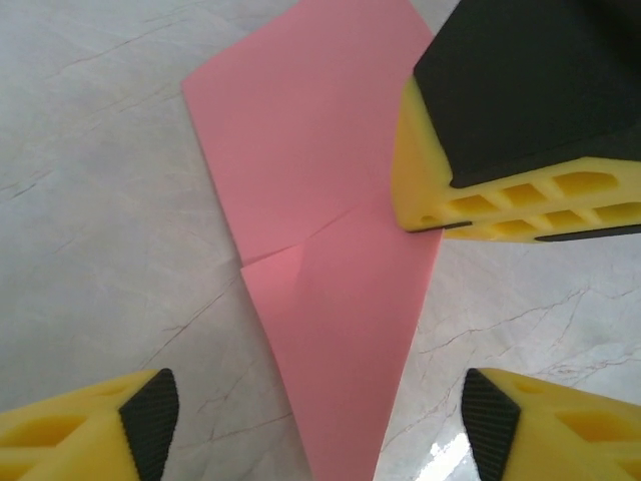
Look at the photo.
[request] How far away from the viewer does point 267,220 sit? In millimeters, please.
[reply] 165
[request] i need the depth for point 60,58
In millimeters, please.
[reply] 173
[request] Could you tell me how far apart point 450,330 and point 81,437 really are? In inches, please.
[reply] 5.8
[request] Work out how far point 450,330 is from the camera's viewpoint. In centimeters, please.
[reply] 17.2
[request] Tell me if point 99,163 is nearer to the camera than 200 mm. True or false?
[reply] true
